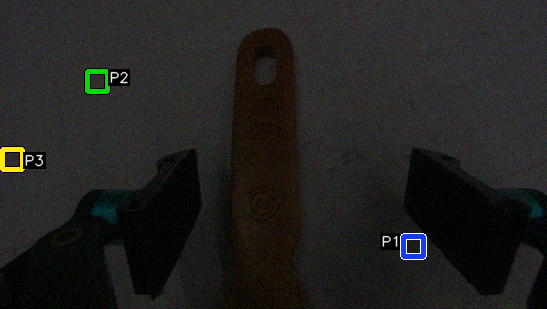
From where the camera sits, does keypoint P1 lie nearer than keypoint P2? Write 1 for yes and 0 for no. 1
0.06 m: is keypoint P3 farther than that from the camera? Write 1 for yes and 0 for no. 1
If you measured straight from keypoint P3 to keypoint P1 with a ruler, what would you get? Between keypoint P3 and keypoint P1, the distance is 0.166 m.
